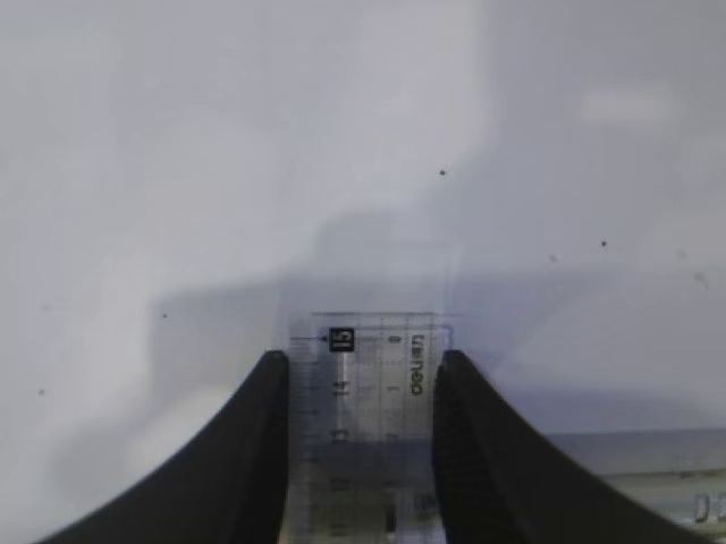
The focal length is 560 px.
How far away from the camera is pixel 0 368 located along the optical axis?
12.2cm

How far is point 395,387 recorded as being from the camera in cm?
11.5

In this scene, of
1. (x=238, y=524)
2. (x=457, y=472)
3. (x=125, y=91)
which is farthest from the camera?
(x=125, y=91)

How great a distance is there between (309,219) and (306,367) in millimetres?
31

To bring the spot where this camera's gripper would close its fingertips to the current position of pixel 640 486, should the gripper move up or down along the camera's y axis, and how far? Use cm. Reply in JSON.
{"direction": "down", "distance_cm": 2.7}

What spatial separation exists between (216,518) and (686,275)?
0.107 m

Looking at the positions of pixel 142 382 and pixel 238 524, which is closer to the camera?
pixel 238 524

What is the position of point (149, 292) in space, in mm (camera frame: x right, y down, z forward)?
(-46, 9, 120)

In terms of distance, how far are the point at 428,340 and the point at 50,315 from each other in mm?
81

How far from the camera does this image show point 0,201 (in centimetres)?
11.7

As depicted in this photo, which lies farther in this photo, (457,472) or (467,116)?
(467,116)

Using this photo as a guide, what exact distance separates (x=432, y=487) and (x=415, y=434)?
0.040ft

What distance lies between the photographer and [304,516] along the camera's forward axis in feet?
0.388

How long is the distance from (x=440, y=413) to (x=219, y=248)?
5.7 cm

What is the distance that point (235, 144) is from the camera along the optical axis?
0.382 ft

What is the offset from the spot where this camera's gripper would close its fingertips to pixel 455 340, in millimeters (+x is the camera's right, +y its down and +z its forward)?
(21, -5, 2)

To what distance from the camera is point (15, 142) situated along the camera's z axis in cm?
11.5

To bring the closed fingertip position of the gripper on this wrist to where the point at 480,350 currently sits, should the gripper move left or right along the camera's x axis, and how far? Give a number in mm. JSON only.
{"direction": "right", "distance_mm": 27}

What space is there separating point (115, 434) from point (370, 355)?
0.200 ft

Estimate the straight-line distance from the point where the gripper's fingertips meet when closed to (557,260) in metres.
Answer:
0.049

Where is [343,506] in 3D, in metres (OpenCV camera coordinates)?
(-0.005, 0.054, 0.118)

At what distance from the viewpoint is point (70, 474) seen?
12.6cm

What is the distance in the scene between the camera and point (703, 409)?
126 mm

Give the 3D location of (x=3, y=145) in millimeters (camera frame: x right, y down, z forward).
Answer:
(-74, -22, 115)

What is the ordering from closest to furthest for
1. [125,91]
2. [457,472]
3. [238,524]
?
1. [238,524]
2. [457,472]
3. [125,91]

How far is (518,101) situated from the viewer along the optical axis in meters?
0.116
